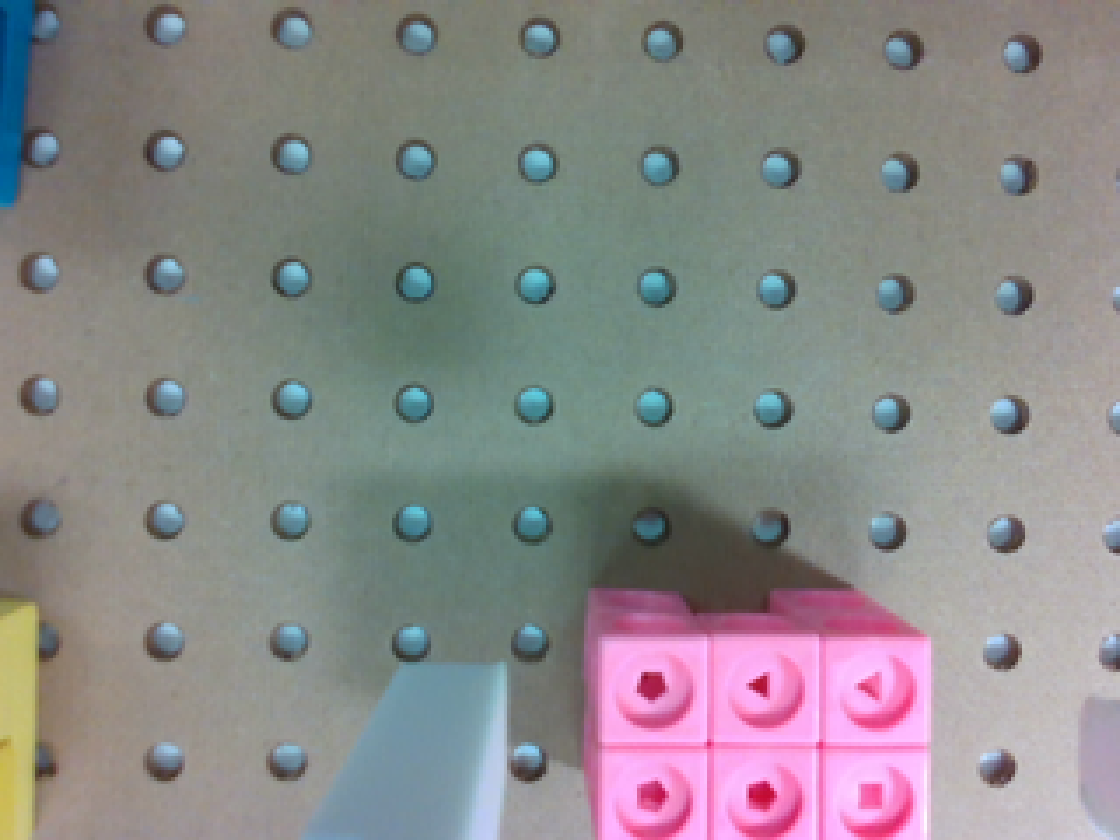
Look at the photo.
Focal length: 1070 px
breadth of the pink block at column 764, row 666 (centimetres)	1.9
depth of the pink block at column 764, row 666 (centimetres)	19.1
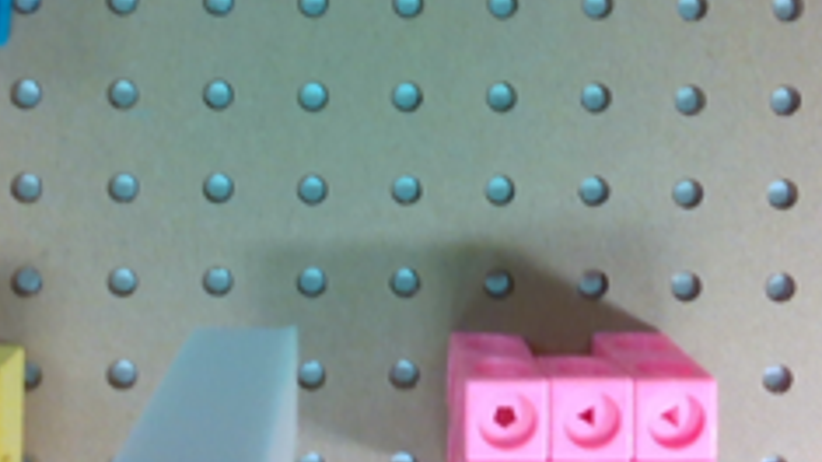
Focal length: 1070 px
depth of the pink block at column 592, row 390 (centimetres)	25.3
